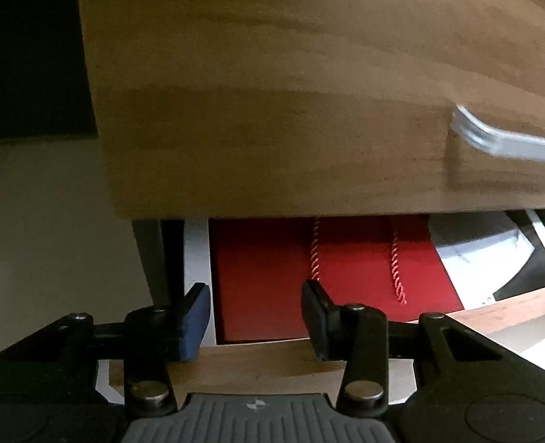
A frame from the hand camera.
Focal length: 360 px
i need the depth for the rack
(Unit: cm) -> I don't see any rack in this image.
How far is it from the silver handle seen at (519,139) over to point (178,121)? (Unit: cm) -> The silver handle seen at (519,139) and point (178,121) sit about 16.5 centimeters from each other.
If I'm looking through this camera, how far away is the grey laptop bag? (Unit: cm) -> I don't see any grey laptop bag in this image.
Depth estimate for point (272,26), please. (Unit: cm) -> In camera coordinates, point (272,26) has a depth of 11.9 centimeters.
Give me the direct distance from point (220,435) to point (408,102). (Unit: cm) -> Measured point to point, point (220,435) and point (408,102) are 15.0 centimeters apart.
